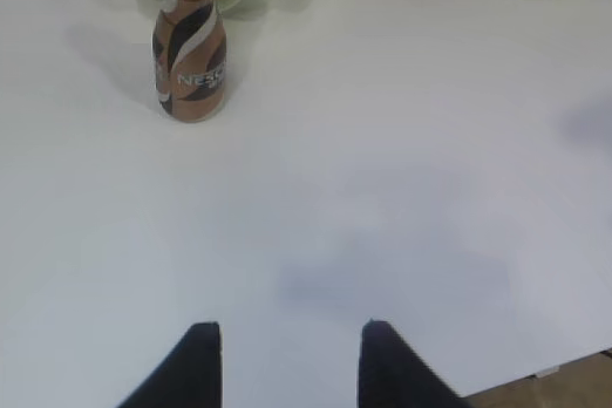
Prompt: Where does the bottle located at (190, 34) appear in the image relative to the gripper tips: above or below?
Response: above

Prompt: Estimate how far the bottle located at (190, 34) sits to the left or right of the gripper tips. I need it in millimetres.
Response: left: 70 millimetres

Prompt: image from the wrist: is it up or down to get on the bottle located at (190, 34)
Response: up

